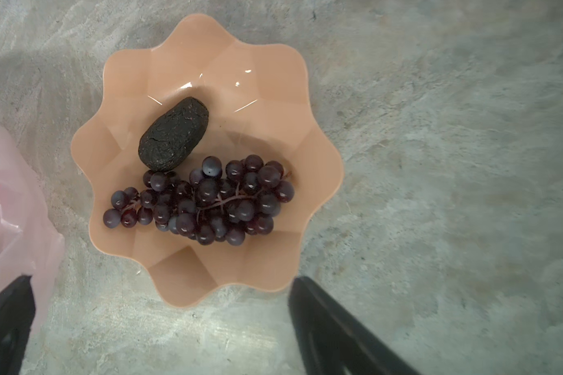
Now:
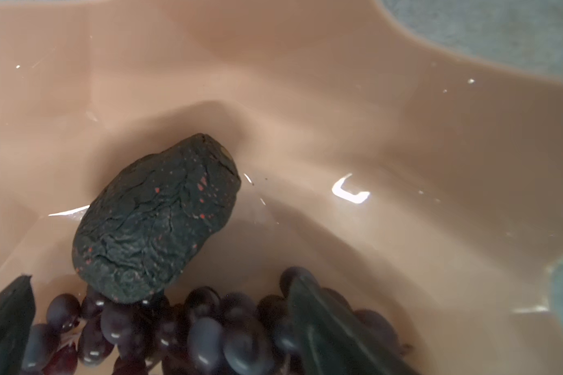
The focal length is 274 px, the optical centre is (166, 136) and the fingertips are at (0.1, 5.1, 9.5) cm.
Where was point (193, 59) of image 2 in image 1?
[189, 70]
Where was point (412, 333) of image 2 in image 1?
[291, 167]
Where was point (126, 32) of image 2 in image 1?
[161, 59]
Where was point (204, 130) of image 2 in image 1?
[193, 96]
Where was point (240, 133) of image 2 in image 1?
[210, 100]
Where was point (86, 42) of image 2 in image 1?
[147, 64]
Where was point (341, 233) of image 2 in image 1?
[259, 137]
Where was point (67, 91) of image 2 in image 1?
[138, 86]
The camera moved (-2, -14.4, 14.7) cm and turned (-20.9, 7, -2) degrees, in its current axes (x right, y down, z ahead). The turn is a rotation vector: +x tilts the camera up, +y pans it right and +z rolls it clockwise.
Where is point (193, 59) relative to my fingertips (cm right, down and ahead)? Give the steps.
Same point in image 1: (189, 70)
Lens distortion: small, but non-square pixels can throw off triangulation
Estimated depth: about 11.2 cm
Right of the camera: about 1.1 cm
Down from the camera: about -2.9 cm
Offset = (right, down, depth) - fingertips = (1.1, -2.9, 11.2) - (0.1, 5.1, 9.5) = (1.0, -8.0, 1.7) cm
If I closed now, would that point be between the fingertips? no
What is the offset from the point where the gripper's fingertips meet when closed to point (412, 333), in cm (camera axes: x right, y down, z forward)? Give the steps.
Same point in image 1: (291, 167)
Lens distortion: small
Corrected for the turn = (291, 167) rotated by (20.9, -7, 2) degrees = (255, 70)
Parallax in y = 70 - 333 = -263 px
Pixels from centre = 70 - 136 = -66 px
Depth = (focal length * move down - pixels from centre * move ahead) / parallax = (274 * (-14.4) - (-66) * 14.7) / (-263) = (-3945.6 - (-970.2)) / (-263) = -2975.4 / (-263) = 11.3 cm
Right of the camera: about 10.2 cm
Down from the camera: about 7.6 cm
Offset = (right, down, depth) - fingertips = (10.2, 7.6, 11.3) - (0.1, 5.1, 9.5) = (10.1, 2.5, 1.8) cm
If I closed now, would that point be between the fingertips? no
